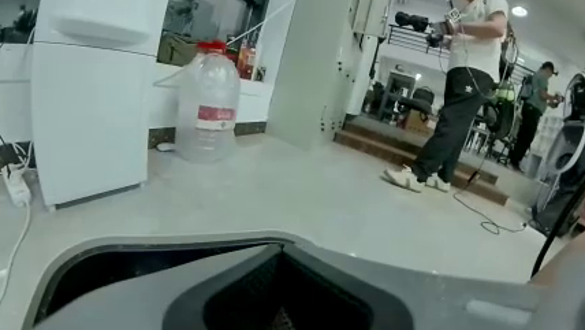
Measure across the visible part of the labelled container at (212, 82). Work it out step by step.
True size ≈ 23.8 cm
Edge pixels: (179, 99), (236, 104)
Size in the image = sqrt((236 - 179)^2 + (104 - 99)^2) = 57 px
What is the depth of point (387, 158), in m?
1.786
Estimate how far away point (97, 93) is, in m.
0.381
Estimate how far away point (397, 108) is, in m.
2.686
